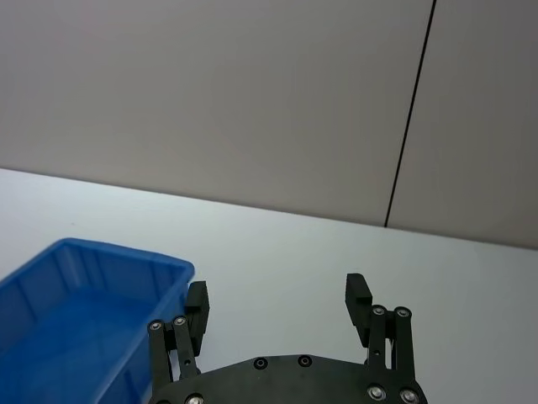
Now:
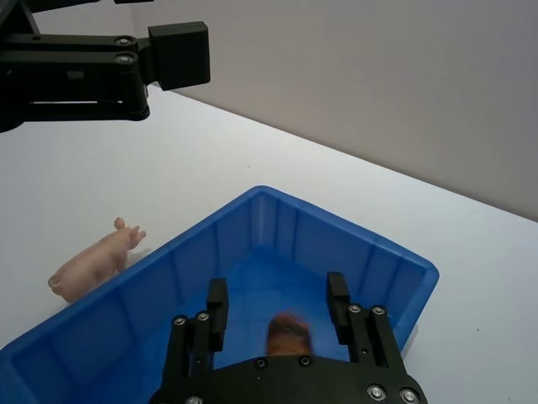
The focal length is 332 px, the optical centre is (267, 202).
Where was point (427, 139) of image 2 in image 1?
[216, 171]
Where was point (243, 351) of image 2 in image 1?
[60, 375]
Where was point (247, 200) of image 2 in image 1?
[50, 253]
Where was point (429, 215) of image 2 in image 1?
[225, 228]
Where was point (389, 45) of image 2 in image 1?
[166, 106]
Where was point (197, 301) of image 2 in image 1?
[15, 351]
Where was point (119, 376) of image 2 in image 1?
out of view
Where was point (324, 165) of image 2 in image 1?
[143, 207]
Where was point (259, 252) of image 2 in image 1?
[78, 294]
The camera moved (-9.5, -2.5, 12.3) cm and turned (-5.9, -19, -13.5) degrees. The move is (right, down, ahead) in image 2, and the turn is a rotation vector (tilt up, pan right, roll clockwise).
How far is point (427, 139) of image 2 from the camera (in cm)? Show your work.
Match in image 1: (216, 171)
Lens distortion: small
Without the rotation = (216, 171) rotated by (5.9, 19, 13.5) degrees = (339, 137)
Disparity in x = 339 − 427 = -88 px
Pixels from centre = 339 − 267 = 72 px
Depth = (focal length × move right − pixels from centre × move ahead) / disparity = (332 × (-9.5) − 72 × 12.3) / (-88) = (-3154 − 885.6) / (-88) = -4039.6 / (-88) = 45.9 cm
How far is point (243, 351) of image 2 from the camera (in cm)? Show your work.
Match in image 1: (60, 375)
Lens distortion: small
Without the rotation = (60, 375) rotated by (5.9, 19, 13.5) degrees = (171, 282)
Disparity in x = 171 − 243 = -72 px
Pixels from centre = 171 − 267 = -96 px
Depth = (focal length × move right − pixels from centre × move ahead) / disparity = (332 × (-9.5) − (-96) × 12.3) / (-72) = (-3154 − (-1180.8)) / (-72) = -1973.2 / (-72) = 27.4 cm
